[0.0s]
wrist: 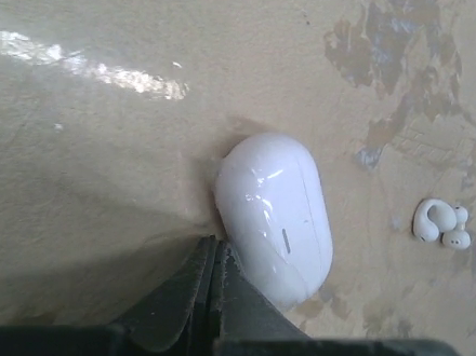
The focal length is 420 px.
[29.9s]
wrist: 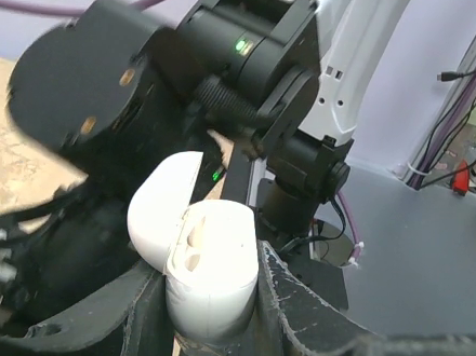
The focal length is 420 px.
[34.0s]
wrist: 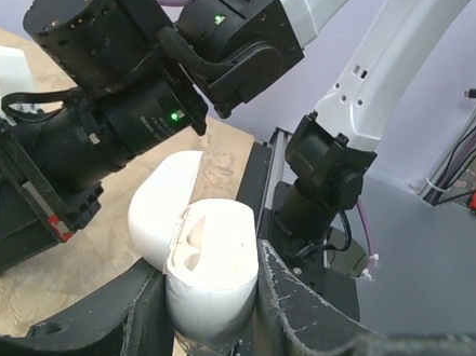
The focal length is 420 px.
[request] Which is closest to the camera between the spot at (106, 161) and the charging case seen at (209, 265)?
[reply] the charging case seen at (209, 265)
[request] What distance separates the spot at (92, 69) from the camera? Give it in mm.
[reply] 242 mm
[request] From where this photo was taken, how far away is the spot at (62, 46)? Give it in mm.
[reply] 229 mm
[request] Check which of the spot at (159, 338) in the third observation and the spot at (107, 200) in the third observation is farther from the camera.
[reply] the spot at (107, 200) in the third observation
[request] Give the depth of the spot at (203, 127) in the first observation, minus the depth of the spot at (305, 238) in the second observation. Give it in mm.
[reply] -364 mm
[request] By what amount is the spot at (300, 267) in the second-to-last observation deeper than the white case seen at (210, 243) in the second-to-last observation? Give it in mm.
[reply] 362 mm
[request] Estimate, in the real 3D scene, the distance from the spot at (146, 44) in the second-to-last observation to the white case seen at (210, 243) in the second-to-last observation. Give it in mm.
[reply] 80 mm
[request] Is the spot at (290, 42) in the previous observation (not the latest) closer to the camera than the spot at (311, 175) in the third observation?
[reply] yep
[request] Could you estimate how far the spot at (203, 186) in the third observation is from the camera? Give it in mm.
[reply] 550 mm
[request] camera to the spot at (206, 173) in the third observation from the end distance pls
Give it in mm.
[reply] 147 mm
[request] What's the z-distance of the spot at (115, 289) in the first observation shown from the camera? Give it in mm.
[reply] 131 mm
